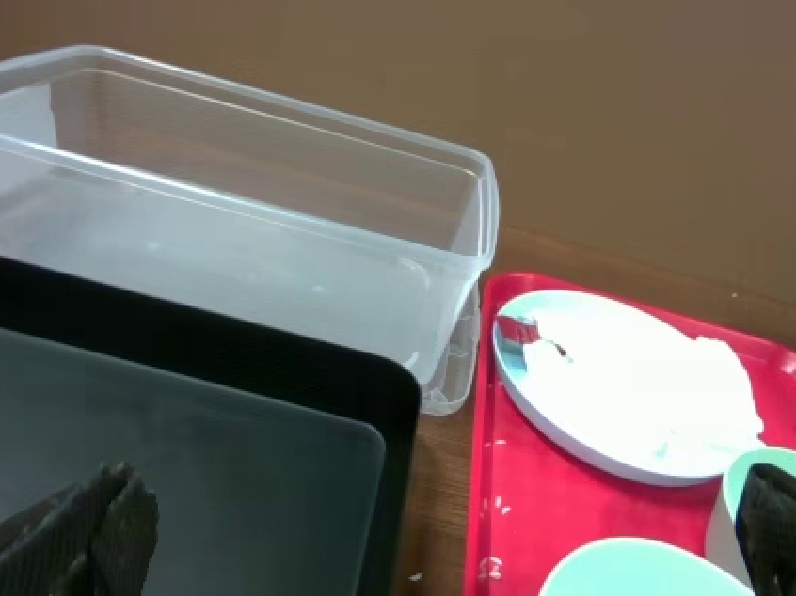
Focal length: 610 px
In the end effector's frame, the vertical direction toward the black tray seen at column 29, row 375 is down.
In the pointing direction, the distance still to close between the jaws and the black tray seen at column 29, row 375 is 0.180 m.
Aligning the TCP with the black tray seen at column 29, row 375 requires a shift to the left.
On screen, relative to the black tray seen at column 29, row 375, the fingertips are lower.
